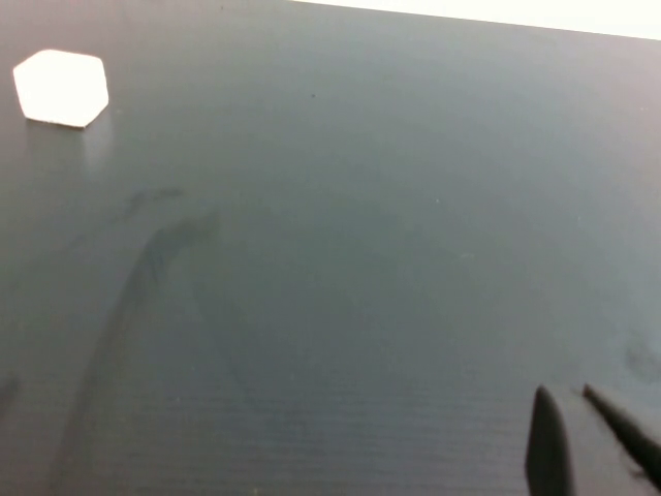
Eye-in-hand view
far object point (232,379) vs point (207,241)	point (207,241)
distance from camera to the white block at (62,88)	27.1 cm
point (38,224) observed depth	23.4 cm
